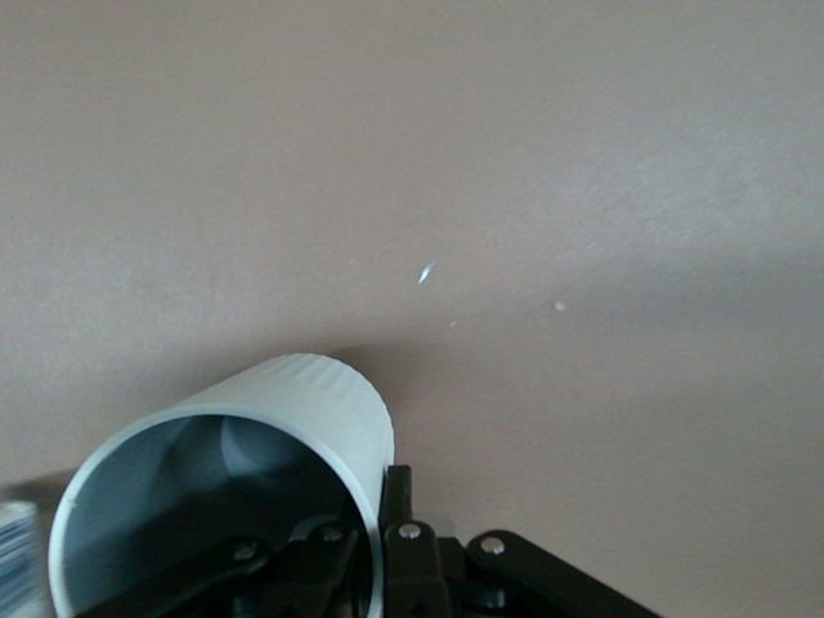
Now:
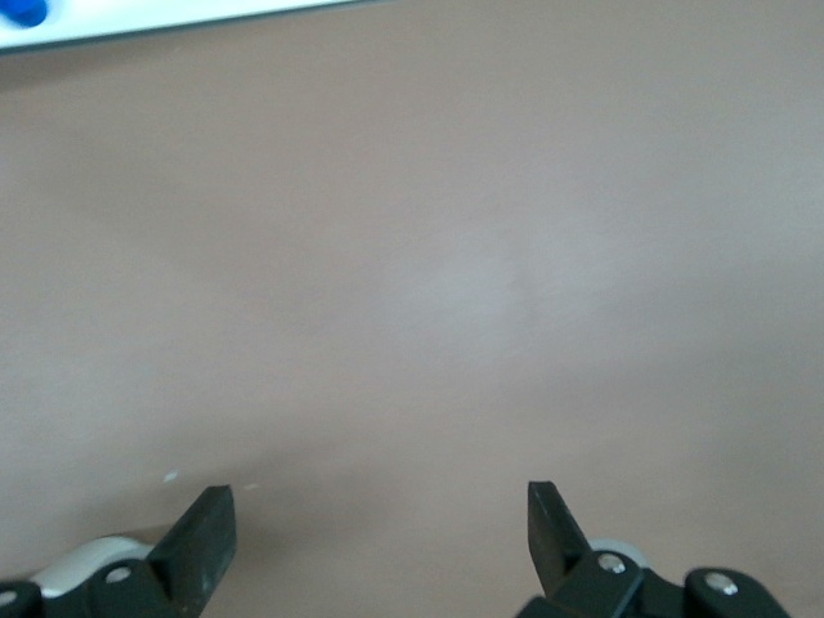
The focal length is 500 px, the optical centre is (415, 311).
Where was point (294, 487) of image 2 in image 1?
[637, 315]
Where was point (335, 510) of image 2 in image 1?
[708, 365]
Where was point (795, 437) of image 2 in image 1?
out of view
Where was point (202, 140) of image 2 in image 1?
out of view
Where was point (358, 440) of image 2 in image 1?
[765, 244]
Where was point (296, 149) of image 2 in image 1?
out of view
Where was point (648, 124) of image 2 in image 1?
out of view
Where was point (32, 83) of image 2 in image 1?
out of view
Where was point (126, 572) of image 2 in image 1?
on the gripper
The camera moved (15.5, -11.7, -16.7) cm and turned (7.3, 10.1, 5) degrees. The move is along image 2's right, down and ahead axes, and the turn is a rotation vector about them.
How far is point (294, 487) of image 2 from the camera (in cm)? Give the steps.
Match in image 1: (637, 315)
Lens distortion: small
With the camera's turn undone = (637, 315) rotated by (-7.3, -10.1, -5) degrees = (542, 362)
Parallax in x = 542 − 294 = 248 px
Pixels from centre = 542 − 415 = 127 px
Depth = (focal length × move right − pixels from centre × move ahead) ÷ parallax = (500 × 15.5 − 127 × (-16.7)) ÷ 248 = (7750 − (-2120.9)) ÷ 248 = 9870.9 ÷ 248 = 39.8 cm
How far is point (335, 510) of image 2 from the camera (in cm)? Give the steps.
Match in image 1: (708, 365)
Lens distortion: small
With the camera's turn undone = (708, 365) rotated by (-7.3, -10.1, -5) degrees = (610, 403)
Parallax in x = 610 − 335 = 275 px
Pixels from centre = 610 − 415 = 195 px
Depth = (focal length × move right − pixels from centre × move ahead) ÷ parallax = (500 × 15.5 − 195 × (-16.7)) ÷ 275 = (7750 − (-3256.5)) ÷ 275 = 11006.5 ÷ 275 = 40.0 cm
